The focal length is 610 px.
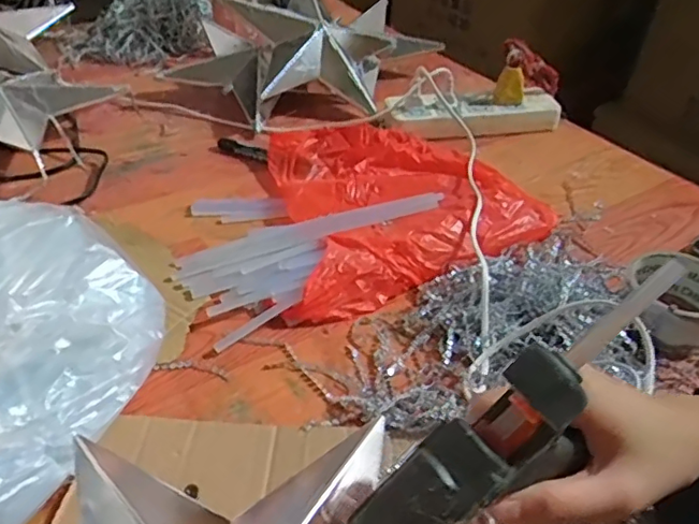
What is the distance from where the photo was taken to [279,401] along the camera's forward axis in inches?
17.64

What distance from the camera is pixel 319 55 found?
0.836 m

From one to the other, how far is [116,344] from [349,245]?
0.233 meters

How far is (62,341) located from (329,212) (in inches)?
12.29

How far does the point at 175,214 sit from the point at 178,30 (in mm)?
532

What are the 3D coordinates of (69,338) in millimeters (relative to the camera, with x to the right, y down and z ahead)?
(-178, 49, 388)

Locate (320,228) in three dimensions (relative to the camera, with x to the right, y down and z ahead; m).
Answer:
(-0.028, -0.033, 0.594)

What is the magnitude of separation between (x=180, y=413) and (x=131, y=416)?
0.033 meters

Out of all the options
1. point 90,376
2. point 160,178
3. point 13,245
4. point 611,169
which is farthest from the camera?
point 611,169

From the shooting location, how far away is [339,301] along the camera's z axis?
51.5 centimetres

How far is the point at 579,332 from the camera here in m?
0.475

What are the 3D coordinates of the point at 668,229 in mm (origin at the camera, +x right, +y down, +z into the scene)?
(343, -35, 653)

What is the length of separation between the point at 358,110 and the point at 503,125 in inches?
7.95

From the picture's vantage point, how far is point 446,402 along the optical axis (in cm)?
42.5

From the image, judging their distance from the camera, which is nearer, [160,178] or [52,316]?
[52,316]

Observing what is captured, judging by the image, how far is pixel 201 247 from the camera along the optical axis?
59.0cm

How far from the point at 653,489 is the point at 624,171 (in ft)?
1.949

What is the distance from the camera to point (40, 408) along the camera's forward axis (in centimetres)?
36.1

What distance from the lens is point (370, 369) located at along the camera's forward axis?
0.471m

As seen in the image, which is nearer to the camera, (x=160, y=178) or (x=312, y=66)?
(x=160, y=178)

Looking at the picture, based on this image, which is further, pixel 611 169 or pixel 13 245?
pixel 611 169

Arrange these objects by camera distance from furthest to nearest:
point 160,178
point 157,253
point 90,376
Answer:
point 160,178, point 157,253, point 90,376

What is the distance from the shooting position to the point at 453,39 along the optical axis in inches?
93.98
